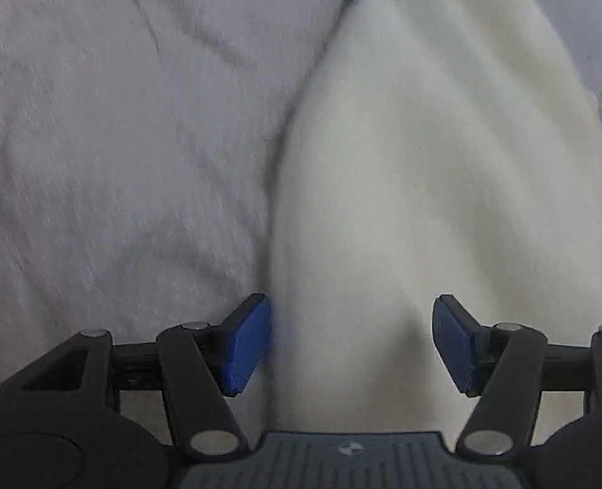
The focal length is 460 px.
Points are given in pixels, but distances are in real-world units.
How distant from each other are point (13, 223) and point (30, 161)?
0.083ft

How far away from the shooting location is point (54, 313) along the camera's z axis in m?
0.146

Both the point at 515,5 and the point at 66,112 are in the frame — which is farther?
the point at 515,5

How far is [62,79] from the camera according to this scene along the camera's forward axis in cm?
16.7

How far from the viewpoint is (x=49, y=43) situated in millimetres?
166

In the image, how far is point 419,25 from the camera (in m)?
0.278

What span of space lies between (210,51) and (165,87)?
36mm

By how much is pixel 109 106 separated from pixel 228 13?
9.5cm

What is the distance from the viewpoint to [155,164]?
0.186 meters

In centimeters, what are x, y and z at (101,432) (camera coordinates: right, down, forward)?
(-3.2, 3.0, 6.3)

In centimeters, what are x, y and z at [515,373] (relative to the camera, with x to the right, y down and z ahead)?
(4.1, 2.6, 8.0)

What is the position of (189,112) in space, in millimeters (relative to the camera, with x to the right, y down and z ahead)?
(-52, -60, 202)

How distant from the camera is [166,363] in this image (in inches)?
3.55

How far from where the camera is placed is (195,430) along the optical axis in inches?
2.68

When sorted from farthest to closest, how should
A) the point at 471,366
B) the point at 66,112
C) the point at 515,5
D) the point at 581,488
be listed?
the point at 515,5 > the point at 66,112 > the point at 471,366 > the point at 581,488

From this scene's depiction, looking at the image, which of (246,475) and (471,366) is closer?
(246,475)

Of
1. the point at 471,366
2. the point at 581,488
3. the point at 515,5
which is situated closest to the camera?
the point at 581,488

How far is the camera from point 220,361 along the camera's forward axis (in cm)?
10.7

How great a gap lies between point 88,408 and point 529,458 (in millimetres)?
70

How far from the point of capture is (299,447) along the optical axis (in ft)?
0.210

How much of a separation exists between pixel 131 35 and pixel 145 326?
0.441 feet

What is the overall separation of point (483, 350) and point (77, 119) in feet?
0.555

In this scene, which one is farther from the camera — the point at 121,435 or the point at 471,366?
the point at 471,366
